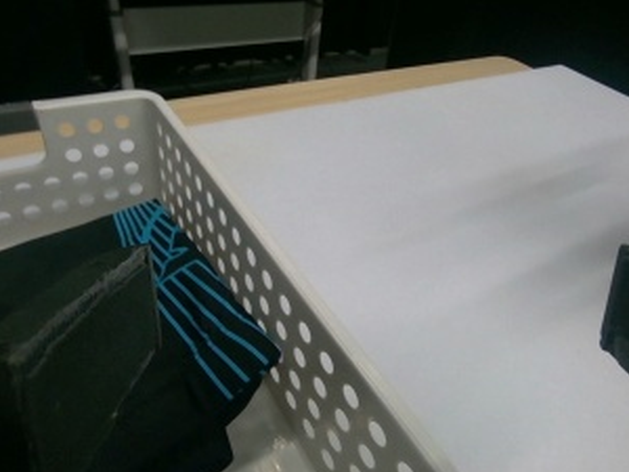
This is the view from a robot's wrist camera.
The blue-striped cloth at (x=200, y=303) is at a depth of 21.2 cm.
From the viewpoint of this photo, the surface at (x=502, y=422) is 22.8 cm away.
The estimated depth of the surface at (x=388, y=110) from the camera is 48.0 cm.
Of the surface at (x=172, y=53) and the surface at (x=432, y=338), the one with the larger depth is the surface at (x=172, y=53).
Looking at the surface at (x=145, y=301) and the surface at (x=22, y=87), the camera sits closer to the surface at (x=145, y=301).
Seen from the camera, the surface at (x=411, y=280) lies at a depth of 29.8 cm.
